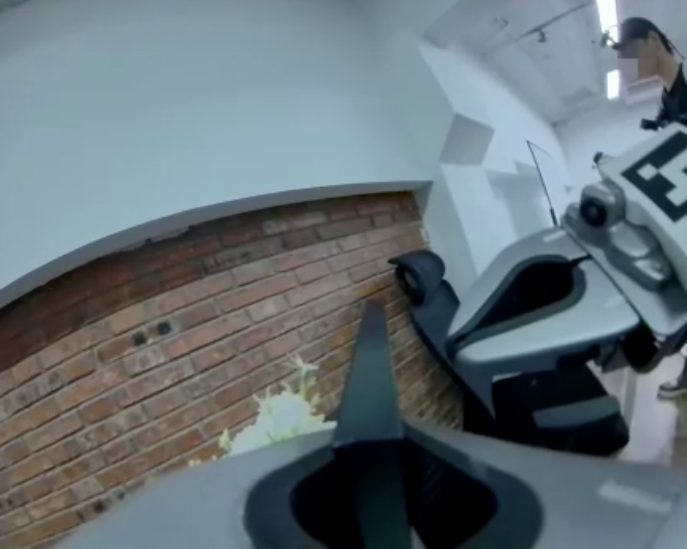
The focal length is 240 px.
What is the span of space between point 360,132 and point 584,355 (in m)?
0.95

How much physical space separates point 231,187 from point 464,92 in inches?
42.71

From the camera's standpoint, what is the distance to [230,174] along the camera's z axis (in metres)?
0.59

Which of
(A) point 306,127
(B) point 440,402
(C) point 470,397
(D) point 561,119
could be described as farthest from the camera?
(D) point 561,119

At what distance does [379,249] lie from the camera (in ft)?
3.08

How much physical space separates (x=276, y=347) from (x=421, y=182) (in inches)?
33.98

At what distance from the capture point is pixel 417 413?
0.87m

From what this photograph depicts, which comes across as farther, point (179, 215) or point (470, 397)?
point (470, 397)

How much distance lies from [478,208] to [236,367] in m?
1.17

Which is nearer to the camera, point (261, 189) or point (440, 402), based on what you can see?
point (261, 189)

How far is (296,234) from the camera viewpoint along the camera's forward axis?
2.574ft

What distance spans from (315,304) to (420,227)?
0.63 metres

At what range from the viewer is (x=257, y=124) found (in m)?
0.65

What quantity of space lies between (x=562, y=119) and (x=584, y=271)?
662.6 centimetres

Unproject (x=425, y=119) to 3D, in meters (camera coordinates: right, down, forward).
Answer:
(0.326, -0.668, 0.901)

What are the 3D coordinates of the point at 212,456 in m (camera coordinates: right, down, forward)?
(-0.384, 0.494, 0.521)

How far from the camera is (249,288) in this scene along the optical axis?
0.68 metres

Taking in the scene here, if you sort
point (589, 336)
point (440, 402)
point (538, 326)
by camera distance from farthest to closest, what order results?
point (440, 402)
point (538, 326)
point (589, 336)

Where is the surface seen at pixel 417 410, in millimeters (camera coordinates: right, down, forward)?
(305, 574, 875)

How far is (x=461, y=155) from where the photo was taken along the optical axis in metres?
0.98

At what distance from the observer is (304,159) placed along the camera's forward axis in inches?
27.67

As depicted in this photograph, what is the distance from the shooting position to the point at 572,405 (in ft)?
1.30

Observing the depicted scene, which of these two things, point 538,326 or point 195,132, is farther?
point 195,132
